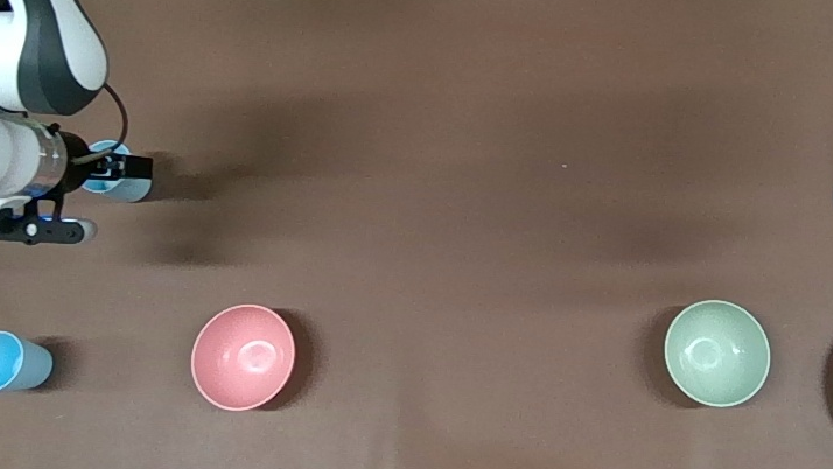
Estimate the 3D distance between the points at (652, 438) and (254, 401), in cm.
52.1
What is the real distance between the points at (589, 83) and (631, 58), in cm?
7.7
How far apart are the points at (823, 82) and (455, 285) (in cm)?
63.0
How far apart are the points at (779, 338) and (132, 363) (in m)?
0.877
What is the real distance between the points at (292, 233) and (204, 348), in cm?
19.1
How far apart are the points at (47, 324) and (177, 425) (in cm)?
24.2
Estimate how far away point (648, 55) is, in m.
1.185
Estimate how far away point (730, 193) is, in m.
1.103
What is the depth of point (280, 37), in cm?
121.2
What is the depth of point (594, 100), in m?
1.160
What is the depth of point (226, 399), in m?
1.004
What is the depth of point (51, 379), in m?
1.036
